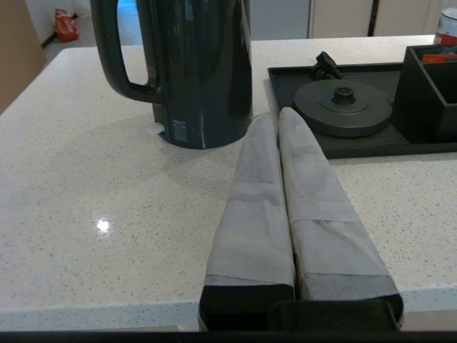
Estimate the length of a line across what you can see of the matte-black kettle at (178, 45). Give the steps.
Actual size ≈ 17.2 cm
Endpoints: (98, 47), (250, 44)
Size in the image = √((250 − 98)² + (47 − 44)²) = 152 px
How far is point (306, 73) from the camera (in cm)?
64.4
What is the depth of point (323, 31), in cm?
199.9
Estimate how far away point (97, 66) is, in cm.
70.0
